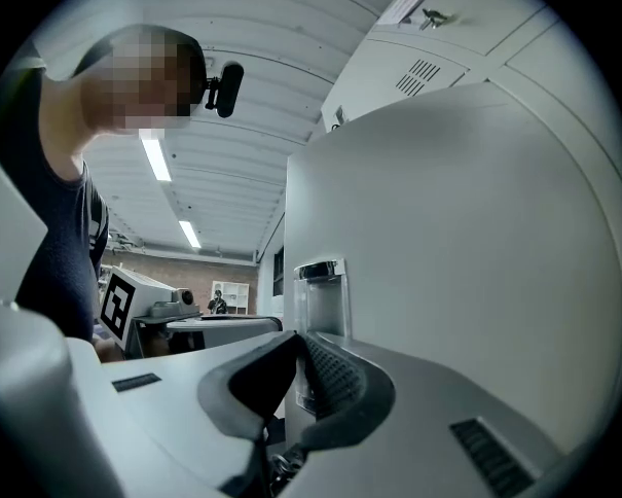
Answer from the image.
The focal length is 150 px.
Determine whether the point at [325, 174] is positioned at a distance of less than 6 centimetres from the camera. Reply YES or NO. NO
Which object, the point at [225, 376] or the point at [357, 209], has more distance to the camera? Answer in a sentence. For the point at [225, 376] versus the point at [357, 209], the deeper object is the point at [357, 209].
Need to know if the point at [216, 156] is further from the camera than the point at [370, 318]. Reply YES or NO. YES
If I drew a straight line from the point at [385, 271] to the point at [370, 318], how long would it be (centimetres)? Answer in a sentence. In the real scene, the point at [385, 271] and the point at [370, 318] are separated by 3.1 centimetres, point to point.
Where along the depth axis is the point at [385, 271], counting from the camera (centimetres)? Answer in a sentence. In camera coordinates, the point at [385, 271] has a depth of 9.1 centimetres.
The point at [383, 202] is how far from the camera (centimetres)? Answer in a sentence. The range from the camera to the point at [383, 202] is 10.1 centimetres.
